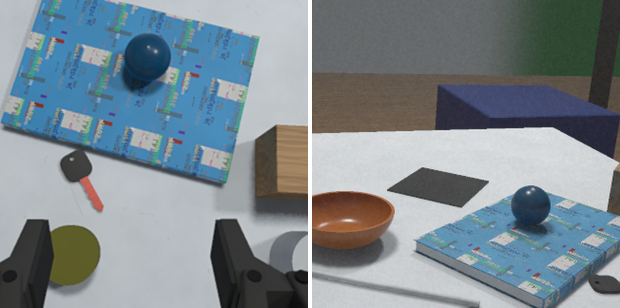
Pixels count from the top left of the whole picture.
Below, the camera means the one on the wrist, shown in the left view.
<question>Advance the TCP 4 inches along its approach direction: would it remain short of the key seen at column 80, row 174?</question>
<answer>Yep.</answer>
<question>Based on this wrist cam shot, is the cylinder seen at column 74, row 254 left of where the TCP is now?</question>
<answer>Yep.</answer>
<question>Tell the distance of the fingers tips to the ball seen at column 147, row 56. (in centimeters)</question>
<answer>About 19.8 centimeters.</answer>
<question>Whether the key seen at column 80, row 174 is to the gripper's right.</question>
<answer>Nope.</answer>
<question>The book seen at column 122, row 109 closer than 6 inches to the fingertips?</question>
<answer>Nope.</answer>
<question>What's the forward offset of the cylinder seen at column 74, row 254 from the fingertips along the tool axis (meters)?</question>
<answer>About 0.106 meters.</answer>
